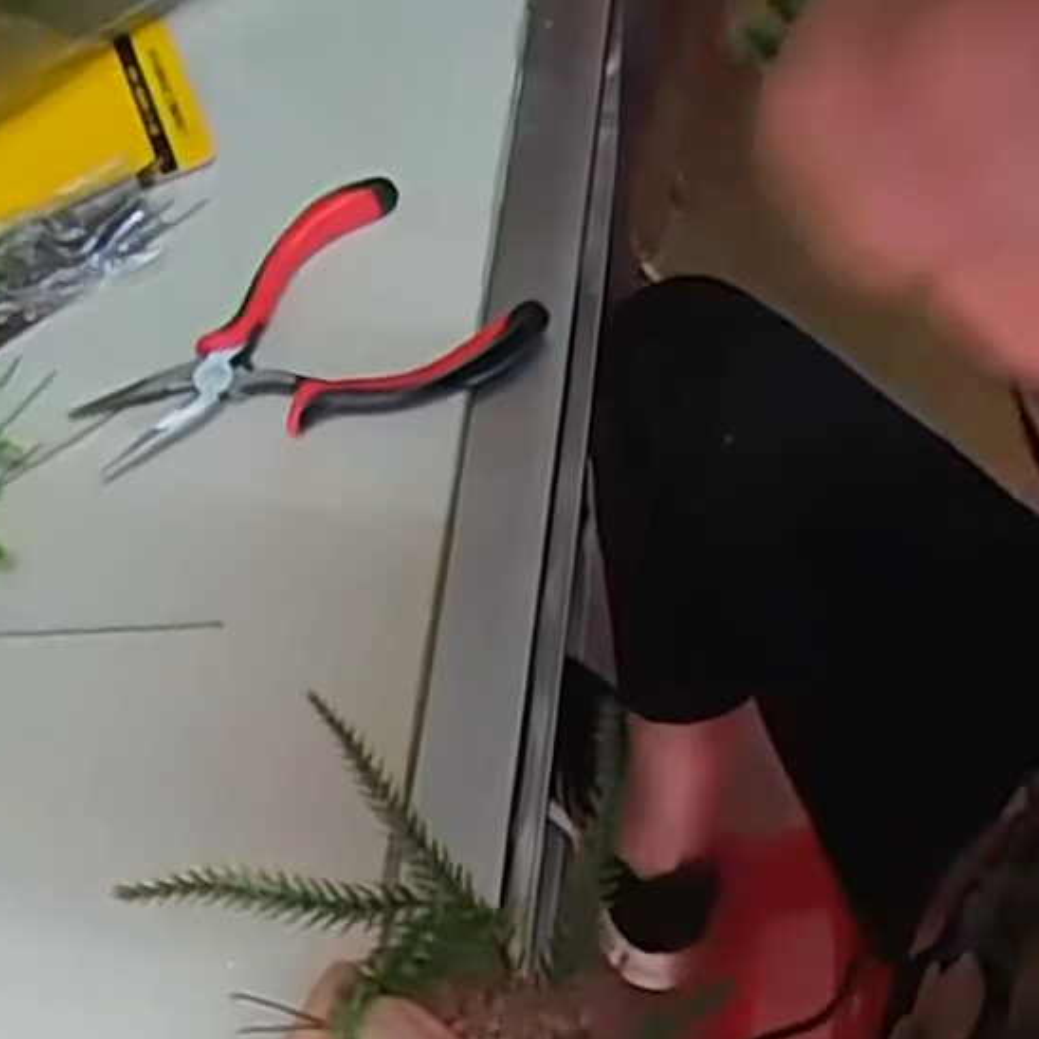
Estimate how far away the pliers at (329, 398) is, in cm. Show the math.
Opposite edges: (98, 416), (533, 299)
Physical span parallel to the image plane: about 14.3 cm
Span in the image = sqrt((533 - 98)^2 + (416 - 299)^2) = 450 px
Focal length: about 1260 px
Depth = focal length * physical span / span in the image = 1260 * 14.3 / 450 = 40.0 cm
